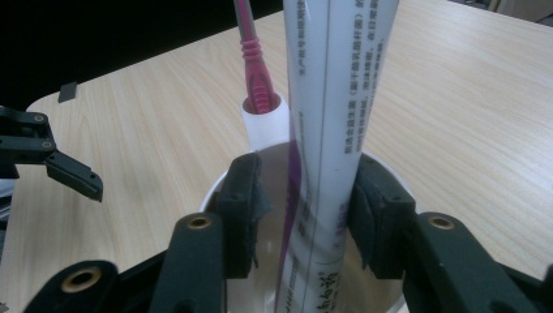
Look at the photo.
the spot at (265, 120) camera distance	0.12 metres
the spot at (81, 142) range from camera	0.30 metres
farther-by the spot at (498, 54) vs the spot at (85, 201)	0.07 metres
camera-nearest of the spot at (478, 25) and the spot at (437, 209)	the spot at (437, 209)
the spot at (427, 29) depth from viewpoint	0.37 metres
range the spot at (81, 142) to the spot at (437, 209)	0.34 metres
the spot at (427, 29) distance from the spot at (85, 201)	0.43 metres
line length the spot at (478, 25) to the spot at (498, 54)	0.07 metres
